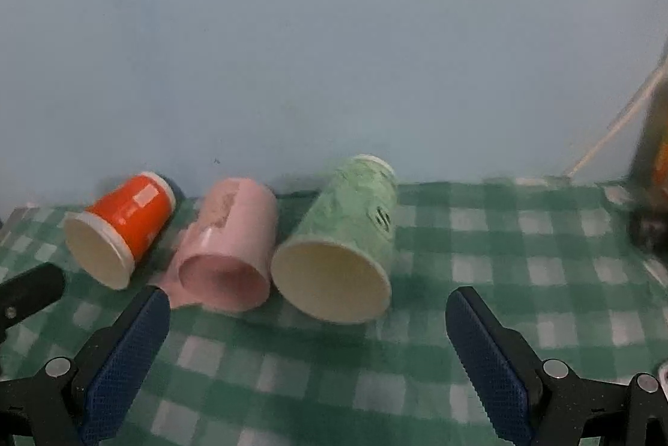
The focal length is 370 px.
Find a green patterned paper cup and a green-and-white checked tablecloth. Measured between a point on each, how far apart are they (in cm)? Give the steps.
Green patterned paper cup: pixel (339, 244), depth: about 22.5 cm
Green-and-white checked tablecloth: pixel (324, 403), depth: about 22.4 cm
Offset across the image: about 11.3 cm
Depth offset = 22.5 - 22.4 = 0.1 cm
Total distance = sqrt(offset across the image^2 + depth offset^2) = sqrt(11.3^2 + 0.1^2) = 11.3 cm
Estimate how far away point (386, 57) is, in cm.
29.2
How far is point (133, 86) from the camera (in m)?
0.336
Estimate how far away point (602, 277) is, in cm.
24.3
